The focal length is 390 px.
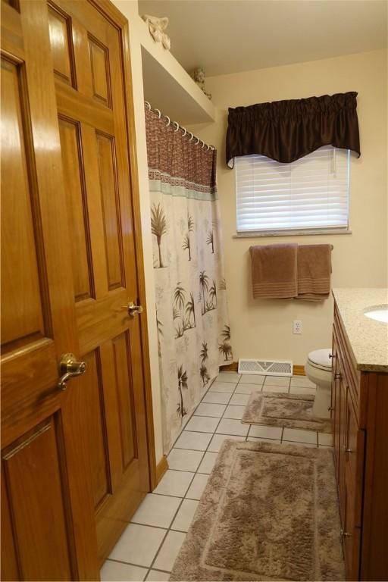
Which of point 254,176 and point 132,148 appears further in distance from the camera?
point 254,176

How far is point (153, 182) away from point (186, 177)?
59 centimetres

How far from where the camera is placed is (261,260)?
10.2 ft

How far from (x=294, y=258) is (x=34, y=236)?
8.00 feet

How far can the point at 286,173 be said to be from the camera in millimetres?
3098

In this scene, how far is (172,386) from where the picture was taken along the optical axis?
7.35 feet

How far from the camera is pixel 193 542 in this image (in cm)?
157

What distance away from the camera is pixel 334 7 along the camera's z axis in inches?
88.6

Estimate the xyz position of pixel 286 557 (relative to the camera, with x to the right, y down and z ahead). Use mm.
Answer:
(352, 1018, 1481)

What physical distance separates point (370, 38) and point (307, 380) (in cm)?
250

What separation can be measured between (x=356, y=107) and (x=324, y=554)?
9.23ft

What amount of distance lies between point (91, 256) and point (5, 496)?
77 cm

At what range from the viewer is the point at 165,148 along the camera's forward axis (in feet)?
7.07

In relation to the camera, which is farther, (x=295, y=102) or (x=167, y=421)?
(x=295, y=102)

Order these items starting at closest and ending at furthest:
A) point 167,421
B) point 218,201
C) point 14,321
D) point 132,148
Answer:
1. point 14,321
2. point 132,148
3. point 167,421
4. point 218,201

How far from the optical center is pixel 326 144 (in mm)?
2889

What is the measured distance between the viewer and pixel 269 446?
2201 mm

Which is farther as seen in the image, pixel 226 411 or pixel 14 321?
pixel 226 411

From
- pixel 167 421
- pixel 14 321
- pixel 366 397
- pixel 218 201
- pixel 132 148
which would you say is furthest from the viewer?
pixel 218 201

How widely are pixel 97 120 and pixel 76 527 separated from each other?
1312 mm

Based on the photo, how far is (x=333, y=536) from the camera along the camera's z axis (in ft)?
5.12

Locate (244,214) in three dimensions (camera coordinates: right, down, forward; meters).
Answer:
(0.42, -0.65, 3.26)

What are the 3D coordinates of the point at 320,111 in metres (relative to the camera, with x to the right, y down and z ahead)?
(0.94, -1.33, 2.89)
